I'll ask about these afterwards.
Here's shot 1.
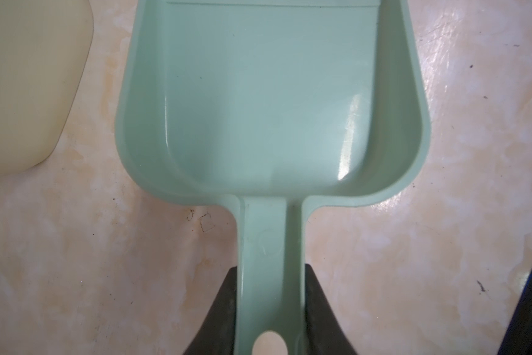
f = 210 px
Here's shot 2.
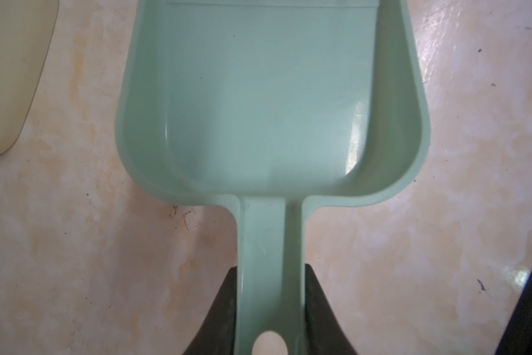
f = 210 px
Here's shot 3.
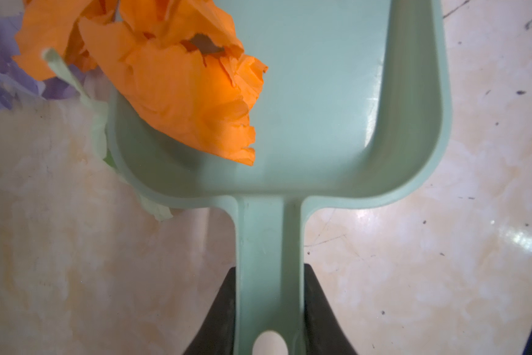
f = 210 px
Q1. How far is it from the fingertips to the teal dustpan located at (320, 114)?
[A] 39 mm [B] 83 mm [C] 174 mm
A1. [B] 83 mm

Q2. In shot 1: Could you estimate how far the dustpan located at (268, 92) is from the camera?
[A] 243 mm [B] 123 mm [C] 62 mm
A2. [B] 123 mm

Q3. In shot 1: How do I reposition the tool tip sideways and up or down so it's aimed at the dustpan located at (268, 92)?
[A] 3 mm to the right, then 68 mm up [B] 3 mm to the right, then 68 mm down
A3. [A] 3 mm to the right, then 68 mm up

